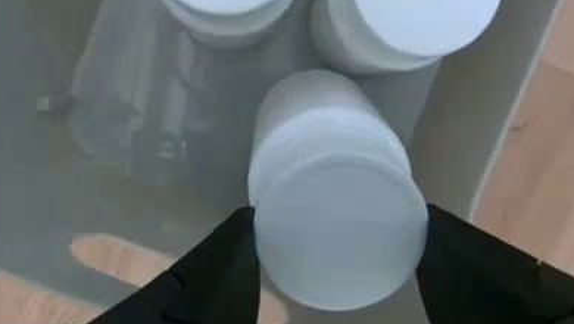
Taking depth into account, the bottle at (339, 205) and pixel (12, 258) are 7.7 cm apart.
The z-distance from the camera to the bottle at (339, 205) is 9.7 cm.
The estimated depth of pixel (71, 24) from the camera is 15.2 cm.
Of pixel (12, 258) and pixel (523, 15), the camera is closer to pixel (12, 258).
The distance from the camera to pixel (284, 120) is 12.1 cm.
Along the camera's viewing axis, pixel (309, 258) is 10.0 cm out.
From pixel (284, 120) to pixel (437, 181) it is 6.0 cm.
